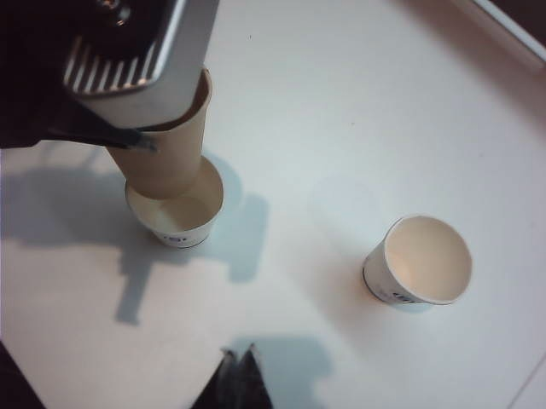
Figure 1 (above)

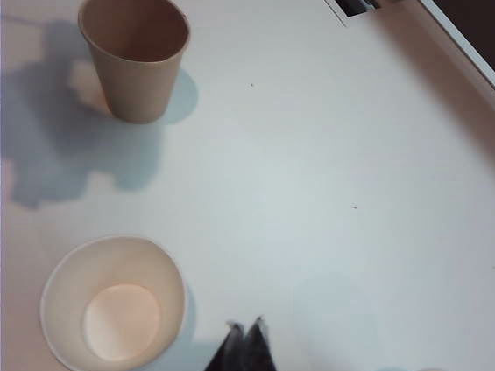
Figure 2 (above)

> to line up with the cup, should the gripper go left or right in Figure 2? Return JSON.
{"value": "left"}
